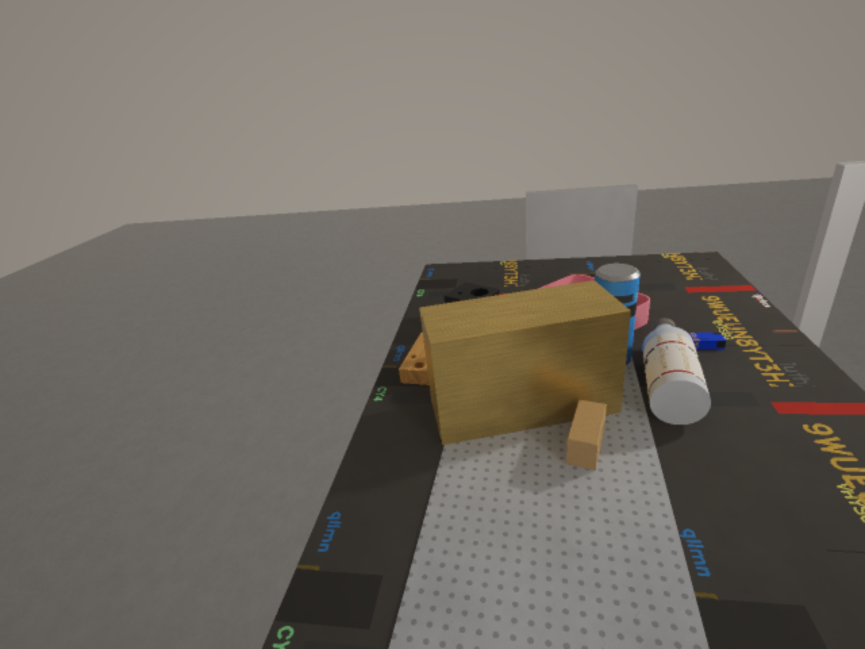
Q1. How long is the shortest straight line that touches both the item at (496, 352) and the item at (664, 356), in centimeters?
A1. 2.8 centimeters

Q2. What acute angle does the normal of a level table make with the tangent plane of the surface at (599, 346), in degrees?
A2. 0°

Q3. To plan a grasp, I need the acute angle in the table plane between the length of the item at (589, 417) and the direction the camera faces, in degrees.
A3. 27°

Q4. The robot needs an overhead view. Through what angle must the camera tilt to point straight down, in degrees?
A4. 62°

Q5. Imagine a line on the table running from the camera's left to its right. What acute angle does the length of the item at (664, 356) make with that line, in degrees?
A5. 73°

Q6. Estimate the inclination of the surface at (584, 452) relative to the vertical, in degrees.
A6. 0°

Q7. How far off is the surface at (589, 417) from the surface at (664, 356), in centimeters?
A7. 12.9 centimeters

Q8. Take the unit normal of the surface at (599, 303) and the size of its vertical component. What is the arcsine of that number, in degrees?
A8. 90°

